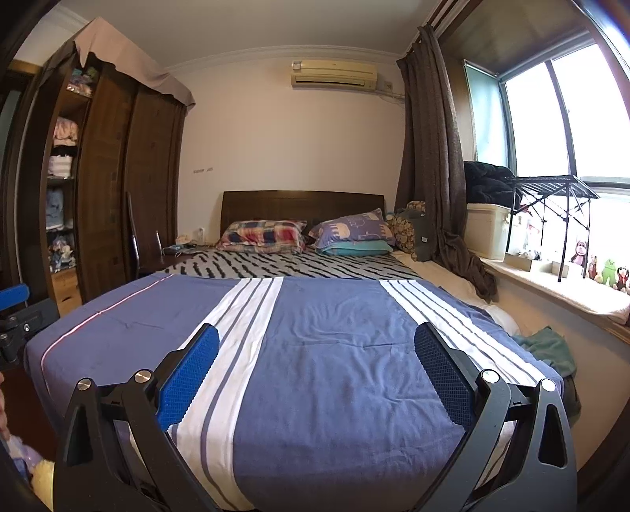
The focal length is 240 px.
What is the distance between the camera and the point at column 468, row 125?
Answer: Looks like 1.40 m.
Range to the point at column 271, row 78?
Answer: The depth is 1.89 m.
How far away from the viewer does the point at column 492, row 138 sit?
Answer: About 1.38 m from the camera.
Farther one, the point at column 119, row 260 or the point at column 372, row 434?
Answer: The point at column 119, row 260 is deeper.
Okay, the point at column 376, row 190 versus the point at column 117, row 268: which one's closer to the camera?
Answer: I'd say the point at column 117, row 268.
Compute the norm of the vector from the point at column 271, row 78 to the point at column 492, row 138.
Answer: Roughly 2.09 m in a straight line.
